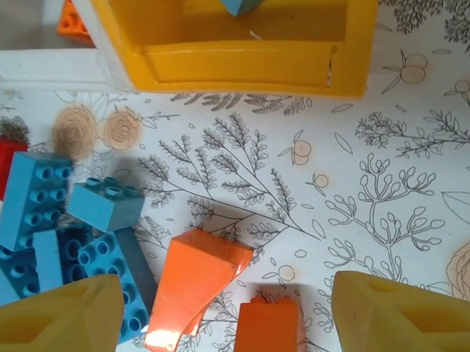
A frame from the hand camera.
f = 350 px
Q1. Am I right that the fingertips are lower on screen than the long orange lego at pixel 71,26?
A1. yes

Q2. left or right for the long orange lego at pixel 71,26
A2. left

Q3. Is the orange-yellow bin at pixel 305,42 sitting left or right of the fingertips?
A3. right

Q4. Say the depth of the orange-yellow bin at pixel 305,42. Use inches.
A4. 5.9 inches

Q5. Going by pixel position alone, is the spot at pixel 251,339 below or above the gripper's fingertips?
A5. below

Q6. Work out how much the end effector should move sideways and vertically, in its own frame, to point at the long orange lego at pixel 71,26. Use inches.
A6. left: 3.8 inches, then up: 2.1 inches

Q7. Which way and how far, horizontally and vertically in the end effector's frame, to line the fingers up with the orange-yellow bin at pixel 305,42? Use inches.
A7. right: 1.4 inches, then up: 2.1 inches

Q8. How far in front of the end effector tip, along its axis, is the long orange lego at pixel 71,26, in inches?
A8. 6.5 inches

